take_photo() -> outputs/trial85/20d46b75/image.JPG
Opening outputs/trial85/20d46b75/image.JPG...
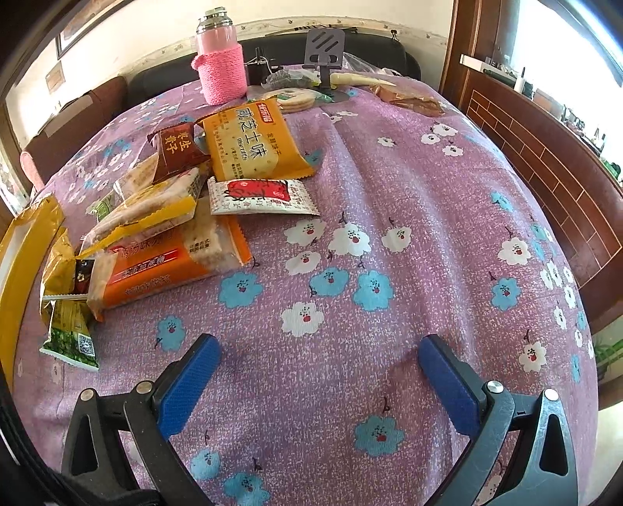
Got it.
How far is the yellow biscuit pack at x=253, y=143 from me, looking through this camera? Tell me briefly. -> Estimated at 16.7cm.
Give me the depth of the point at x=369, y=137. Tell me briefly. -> It's roughly 21.4cm from the lens.
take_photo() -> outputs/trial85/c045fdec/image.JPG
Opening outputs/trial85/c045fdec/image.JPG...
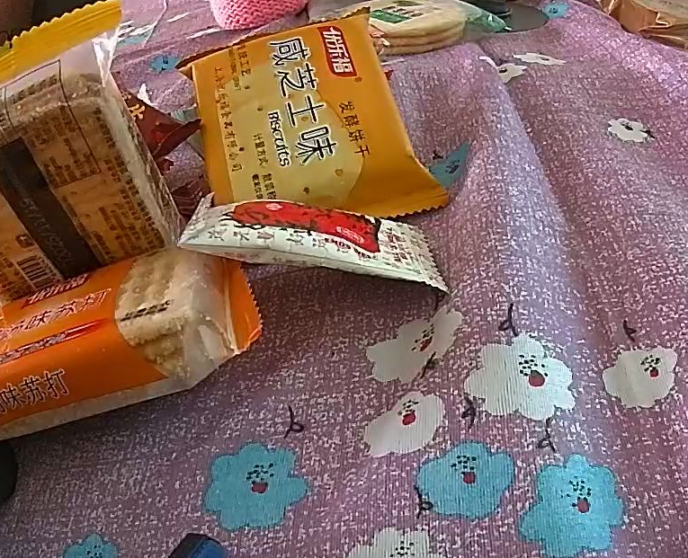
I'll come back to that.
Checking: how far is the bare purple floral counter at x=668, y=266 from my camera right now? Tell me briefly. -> Depth: 14.4cm.
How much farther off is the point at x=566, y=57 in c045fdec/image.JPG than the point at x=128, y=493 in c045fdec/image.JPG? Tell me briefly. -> Around 14.3cm deeper.
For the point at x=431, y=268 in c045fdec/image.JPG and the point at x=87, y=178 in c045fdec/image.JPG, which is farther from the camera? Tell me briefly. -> I think the point at x=431, y=268 in c045fdec/image.JPG.
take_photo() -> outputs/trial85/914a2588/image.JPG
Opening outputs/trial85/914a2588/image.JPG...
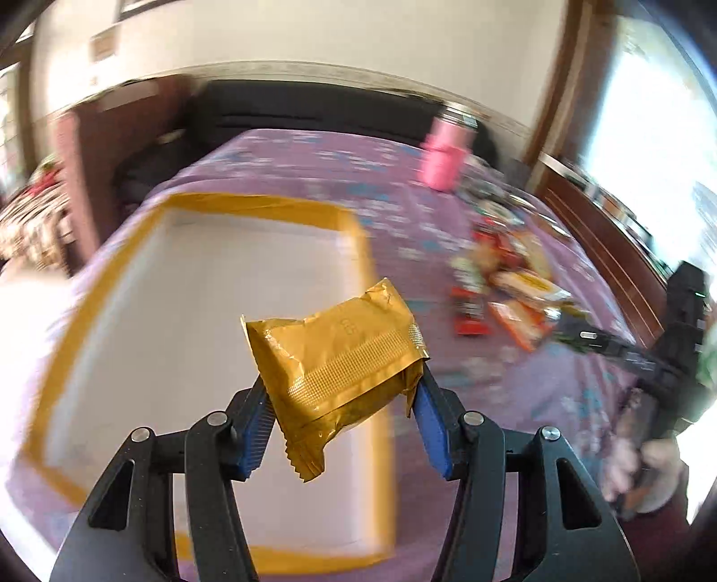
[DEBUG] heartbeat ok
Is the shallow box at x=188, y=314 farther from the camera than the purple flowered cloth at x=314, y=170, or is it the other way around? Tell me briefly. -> The purple flowered cloth.
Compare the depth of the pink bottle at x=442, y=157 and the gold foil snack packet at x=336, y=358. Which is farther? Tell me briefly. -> The pink bottle, by depth.
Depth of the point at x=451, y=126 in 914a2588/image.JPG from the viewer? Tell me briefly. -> It's roughly 41.4cm from the lens.
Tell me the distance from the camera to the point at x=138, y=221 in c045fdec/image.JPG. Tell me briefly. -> Around 14.3cm.
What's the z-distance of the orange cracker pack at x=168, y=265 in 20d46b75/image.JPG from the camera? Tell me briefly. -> Around 11.4cm.
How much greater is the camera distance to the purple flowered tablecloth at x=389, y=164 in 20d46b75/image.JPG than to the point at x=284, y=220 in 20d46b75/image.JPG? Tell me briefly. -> Close to 3.1cm.
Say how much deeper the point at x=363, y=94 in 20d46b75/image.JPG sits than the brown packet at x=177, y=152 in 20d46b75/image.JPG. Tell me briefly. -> It's 14.8cm deeper.
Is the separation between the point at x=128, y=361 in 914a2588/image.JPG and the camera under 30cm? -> yes
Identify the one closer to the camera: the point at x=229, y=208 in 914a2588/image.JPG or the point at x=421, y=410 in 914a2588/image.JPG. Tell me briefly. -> Closer: the point at x=421, y=410 in 914a2588/image.JPG
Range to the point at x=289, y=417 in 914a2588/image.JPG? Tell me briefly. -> Looks like 9.0cm.
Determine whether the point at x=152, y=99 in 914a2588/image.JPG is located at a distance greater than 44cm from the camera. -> yes
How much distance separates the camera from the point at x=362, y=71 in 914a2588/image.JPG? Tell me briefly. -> It's about 125.5cm away.
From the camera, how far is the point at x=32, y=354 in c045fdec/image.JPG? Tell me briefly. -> Maybe 12.0cm.
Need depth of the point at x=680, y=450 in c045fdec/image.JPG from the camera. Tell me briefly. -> It's about 10.4cm away.
